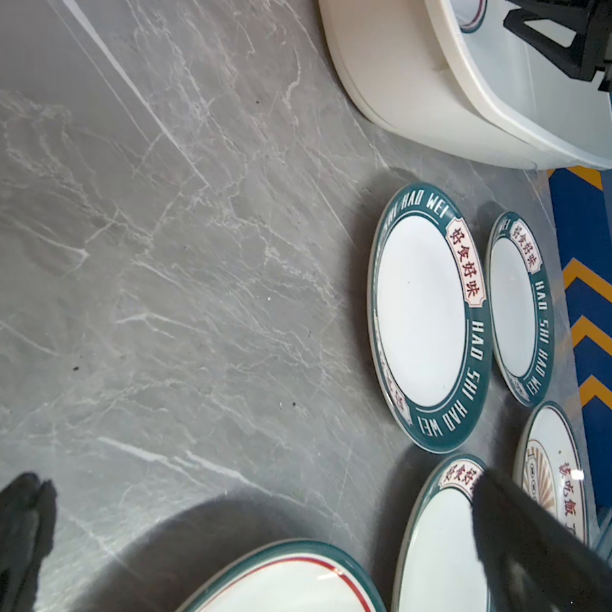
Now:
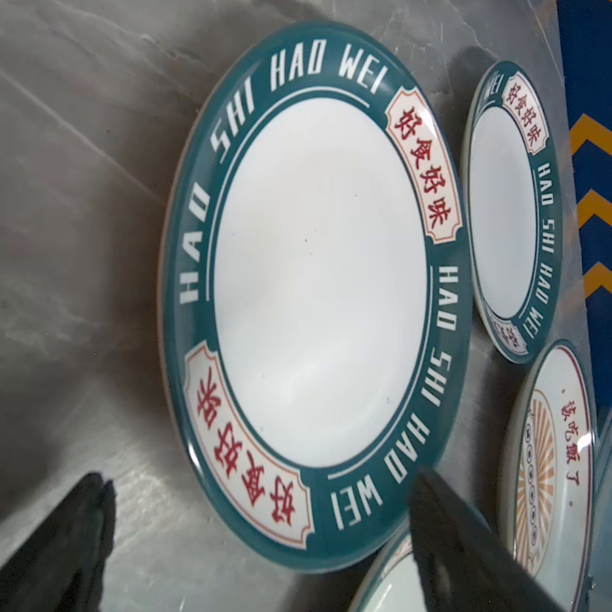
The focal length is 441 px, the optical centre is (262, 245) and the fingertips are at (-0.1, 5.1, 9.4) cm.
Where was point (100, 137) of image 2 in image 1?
[341, 218]
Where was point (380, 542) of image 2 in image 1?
[442, 452]
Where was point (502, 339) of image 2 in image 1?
[514, 387]
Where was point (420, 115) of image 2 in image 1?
[463, 233]
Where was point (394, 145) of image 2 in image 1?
[449, 246]
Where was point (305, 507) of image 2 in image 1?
[407, 413]
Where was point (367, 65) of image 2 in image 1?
[439, 204]
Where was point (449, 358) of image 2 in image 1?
[478, 375]
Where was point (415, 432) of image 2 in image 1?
[459, 409]
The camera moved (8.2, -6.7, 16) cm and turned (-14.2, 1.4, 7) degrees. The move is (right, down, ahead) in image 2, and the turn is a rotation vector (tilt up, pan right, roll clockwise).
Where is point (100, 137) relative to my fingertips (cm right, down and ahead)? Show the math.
Match in image 1: (341, 218)
Lens distortion: small
Corrected for the turn = (341, 218) rotated by (14.2, -1.4, -7) degrees = (323, 95)
Disparity in x = 323 − 100 = 223 px
Pixels from centre = 323 − 262 = 61 px
Depth = (focal length × move right − pixels from centre × move ahead) / disparity = (441 × 8.2 − 61 × 16) / 223 = (3616.2 − 976) / 223 = 2640.2 / 223 = 11.8 cm
Right of the camera ≈ -4.3 cm
Down from the camera ≈ -2.7 cm
Offset = (right, down, depth) − fingertips = (-4.3, -2.7, 11.8) − (-0.1, 5.1, 9.4) = (-4.2, -7.8, 2.4) cm
Between the fingers? no
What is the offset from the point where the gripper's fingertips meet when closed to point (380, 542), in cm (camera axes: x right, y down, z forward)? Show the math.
Match in image 1: (442, 452)
Lens distortion: small
Corrected for the turn = (442, 452) rotated by (14.2, -1.4, -7) degrees = (433, 309)
Disparity in y = 309 − 542 = -233 px
Pixels from centre = 309 − 245 = 64 px
Depth = (focal length × move down − pixels from centre × move ahead) / disparity = (441 × (-6.7) − 64 × 16) / (-233) = (-2954.7 − 1024) / (-233) = -3978.7 / (-233) = 17.1 cm
Right of the camera ≈ 4.6 cm
Down from the camera ≈ 10.8 cm
Offset = (right, down, depth) − fingertips = (4.6, 10.8, 17.1) − (-0.1, 5.1, 9.4) = (4.7, 5.7, 7.7) cm
Between the fingers? no
